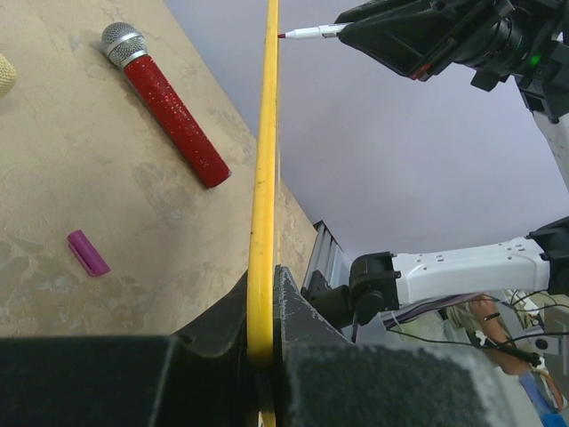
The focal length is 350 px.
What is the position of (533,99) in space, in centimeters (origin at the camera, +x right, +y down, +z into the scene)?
(26.9, -12.9, 37.8)

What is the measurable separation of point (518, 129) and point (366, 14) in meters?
0.525

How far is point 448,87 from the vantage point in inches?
25.84

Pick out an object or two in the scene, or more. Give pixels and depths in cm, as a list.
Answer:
- magenta marker cap (88, 253): 27.8 cm

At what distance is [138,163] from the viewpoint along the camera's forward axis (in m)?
0.391

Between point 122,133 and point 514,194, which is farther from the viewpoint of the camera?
point 514,194

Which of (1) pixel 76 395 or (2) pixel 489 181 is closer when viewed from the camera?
(1) pixel 76 395

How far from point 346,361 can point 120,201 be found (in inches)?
14.09

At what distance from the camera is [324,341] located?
2.91 inches

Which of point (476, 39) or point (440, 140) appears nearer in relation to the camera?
point (476, 39)

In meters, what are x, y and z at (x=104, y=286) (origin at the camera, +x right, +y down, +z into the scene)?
(-0.155, 0.059, 0.287)

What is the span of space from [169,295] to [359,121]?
0.532 metres

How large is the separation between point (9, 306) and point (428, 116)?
69.9 cm

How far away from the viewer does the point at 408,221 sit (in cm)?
78.4

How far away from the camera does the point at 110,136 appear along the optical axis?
373 millimetres

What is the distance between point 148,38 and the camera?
1.782 ft

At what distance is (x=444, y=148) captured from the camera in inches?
27.67

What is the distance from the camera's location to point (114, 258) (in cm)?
30.7
